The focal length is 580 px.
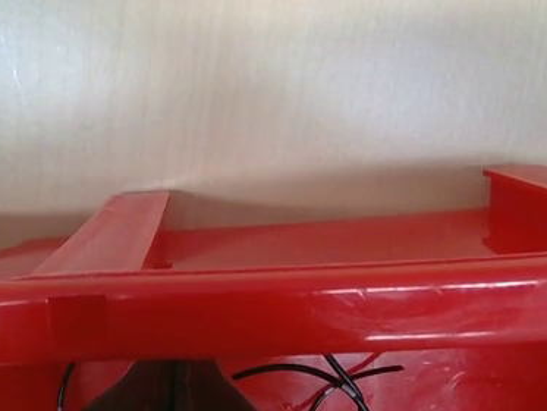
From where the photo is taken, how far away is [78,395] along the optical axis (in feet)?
0.469

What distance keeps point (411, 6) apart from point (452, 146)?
3.5 cm

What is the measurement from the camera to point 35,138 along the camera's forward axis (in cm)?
13.7

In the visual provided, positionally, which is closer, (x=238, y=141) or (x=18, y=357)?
(x=18, y=357)

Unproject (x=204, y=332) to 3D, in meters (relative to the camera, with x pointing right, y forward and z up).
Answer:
(-0.008, 0.069, -0.015)

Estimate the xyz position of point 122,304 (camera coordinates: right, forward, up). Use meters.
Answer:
(-0.018, 0.066, -0.012)

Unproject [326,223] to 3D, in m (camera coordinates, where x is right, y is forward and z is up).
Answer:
(0.013, 0.148, -0.005)

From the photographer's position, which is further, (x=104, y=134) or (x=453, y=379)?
(x=453, y=379)

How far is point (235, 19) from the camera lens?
0.140 metres

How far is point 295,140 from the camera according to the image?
5.78 inches

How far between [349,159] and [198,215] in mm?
40

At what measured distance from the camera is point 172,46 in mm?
138

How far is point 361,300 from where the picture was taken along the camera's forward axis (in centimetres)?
7.1

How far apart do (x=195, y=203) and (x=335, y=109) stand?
0.135 feet

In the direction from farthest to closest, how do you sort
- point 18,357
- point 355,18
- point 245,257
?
point 355,18 > point 245,257 > point 18,357

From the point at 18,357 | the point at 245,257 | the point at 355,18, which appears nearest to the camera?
the point at 18,357

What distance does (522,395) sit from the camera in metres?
0.166

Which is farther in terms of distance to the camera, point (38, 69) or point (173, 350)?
point (38, 69)

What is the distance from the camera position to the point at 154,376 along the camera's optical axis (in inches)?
3.94

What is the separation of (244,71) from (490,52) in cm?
5.9

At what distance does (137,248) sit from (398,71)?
84 mm

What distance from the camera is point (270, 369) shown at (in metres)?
0.152

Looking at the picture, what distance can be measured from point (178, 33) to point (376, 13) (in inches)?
1.84
